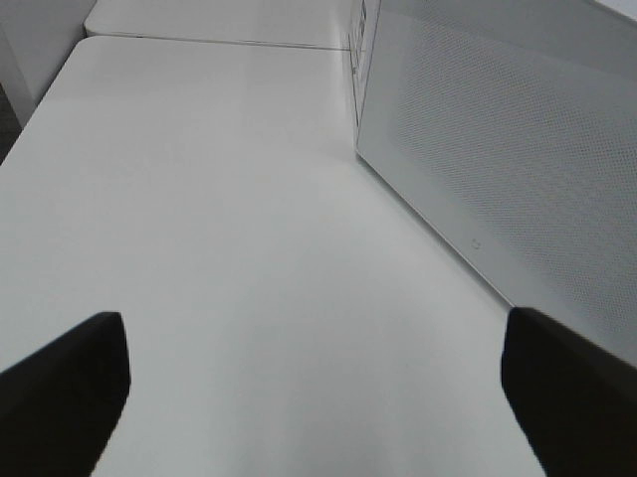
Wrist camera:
Q: Find the left/right offset of the microwave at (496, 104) relative to the tips of the gripper.
Options: 129 mm to the left | 129 mm to the right
A: 129 mm to the right
Q: How far in front of the end effector tip, along its axis, is the microwave?
Options: 1089 mm | 118 mm | 519 mm | 247 mm
A: 247 mm
Q: Up or down, in the image from the gripper's camera, to point the fingers at the microwave?
Options: down | up
A: up
